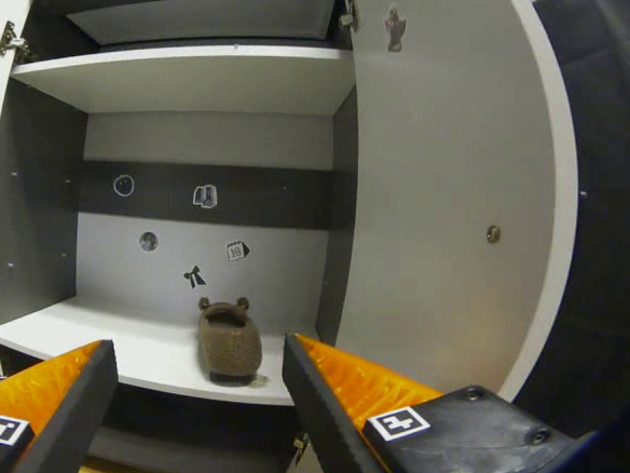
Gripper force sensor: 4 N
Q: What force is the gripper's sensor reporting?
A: 4 N
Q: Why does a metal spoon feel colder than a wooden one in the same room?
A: Metal conducts heat away from your hand faster than wood does.
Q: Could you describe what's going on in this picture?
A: A two-jawed gripper with orange inner pads is facing a cupboard with its door open. On a white shelf sits a brown, rounded object with two small knobs on top and an opening. Several small stickers decorate the back panel, and another is on the inside of the door.
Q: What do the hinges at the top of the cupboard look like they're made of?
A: They look like they're made of metal.
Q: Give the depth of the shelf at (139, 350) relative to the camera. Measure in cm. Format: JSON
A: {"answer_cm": 43.4}
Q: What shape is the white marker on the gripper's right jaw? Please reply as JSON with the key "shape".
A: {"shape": "square"}
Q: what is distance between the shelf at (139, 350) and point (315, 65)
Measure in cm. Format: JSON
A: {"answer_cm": 50.5}
